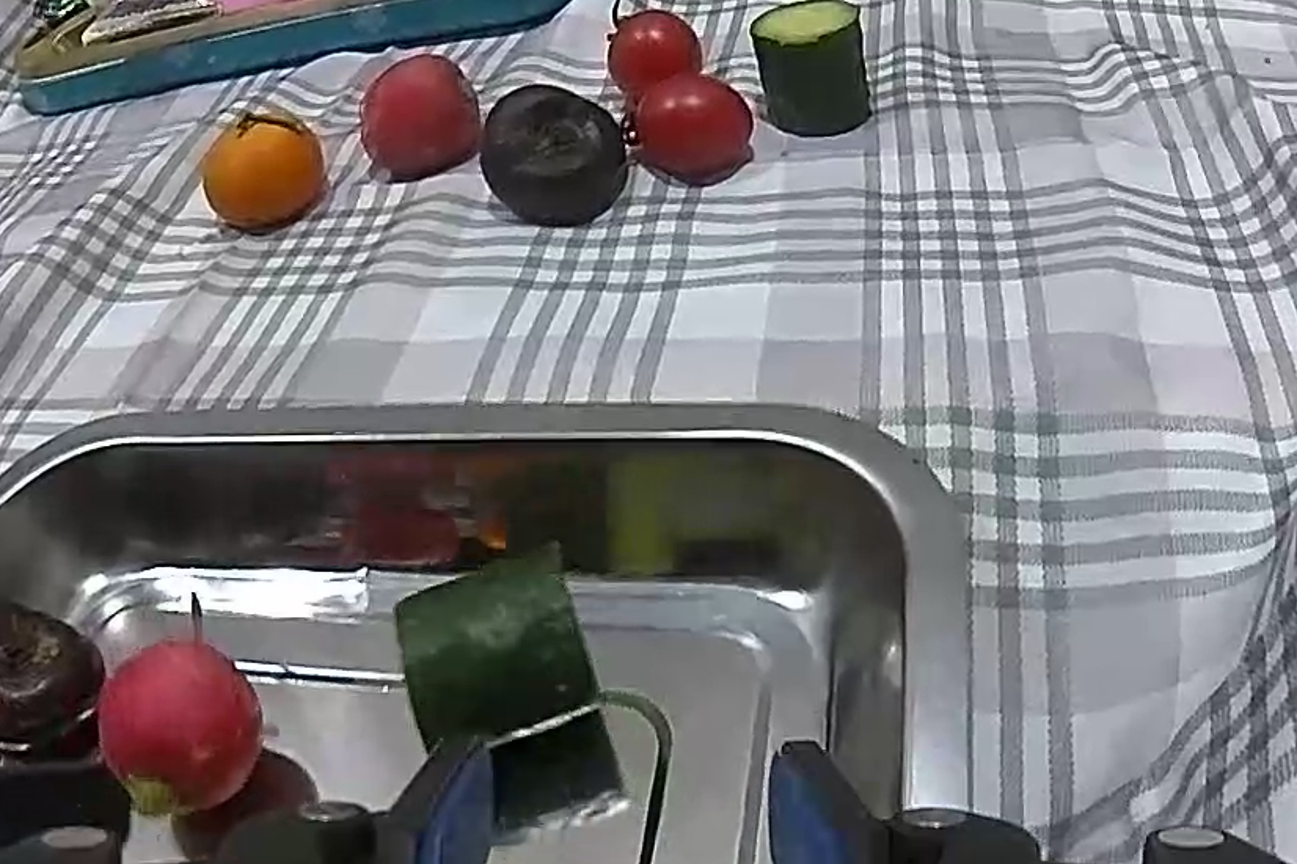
Operator: What's the red tomato @ (688, 124)'s width, in mm? No need to be exact. Answer in a sentence.
Robot: That'd be about 37 millimetres.
Operator: Is the dark wrinkled fruit @ (558, 167)'s width bigger than 69 millimetres?
Robot: No
Operator: I'd like to know the distance between the red tomato @ (688, 124) and the dark wrinkled fruit @ (558, 167). I need it in mm. No need to be exact. Answer in a sentence.
Robot: I'd say 43 millimetres.
